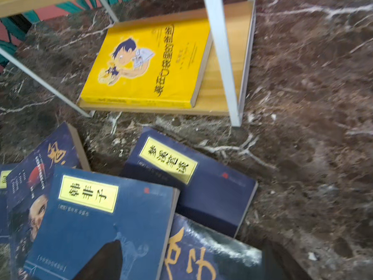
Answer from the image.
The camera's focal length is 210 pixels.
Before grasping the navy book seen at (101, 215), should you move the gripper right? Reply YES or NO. NO
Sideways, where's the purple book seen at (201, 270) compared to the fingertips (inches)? right 0.5
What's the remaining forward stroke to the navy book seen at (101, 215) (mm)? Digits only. 135
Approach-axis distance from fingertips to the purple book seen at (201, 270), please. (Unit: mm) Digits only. 74
